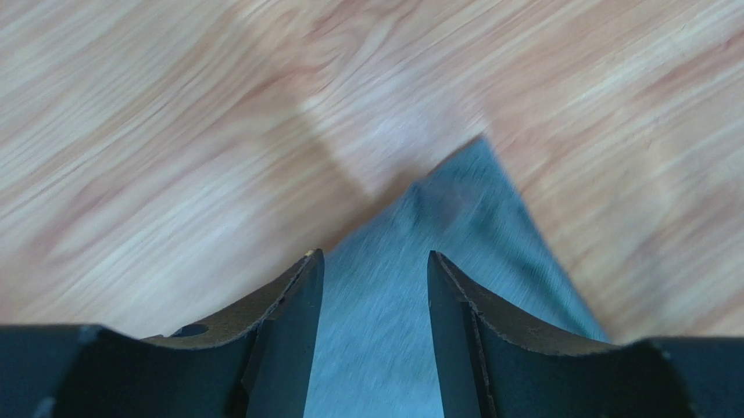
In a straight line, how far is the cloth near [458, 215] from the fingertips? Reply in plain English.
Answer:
From the fingertips, the distance to the cloth comes to 0.073 metres.
